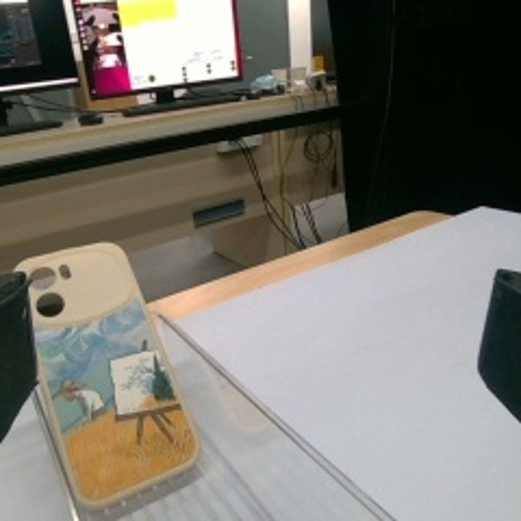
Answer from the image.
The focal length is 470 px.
Question: How wide does the hand have to open to take the phone case near column 122, row 428 (m)? Leave out the unit.
Answer: 0.079

Question: Whats the length of the phone case near column 122, row 428
(in m) Leave out the unit.
Answer: 0.162

Question: Please tell me the depth of the phone case near column 122, row 428 as seen from the camera. (in m) Leave out the unit.
Answer: 0.282

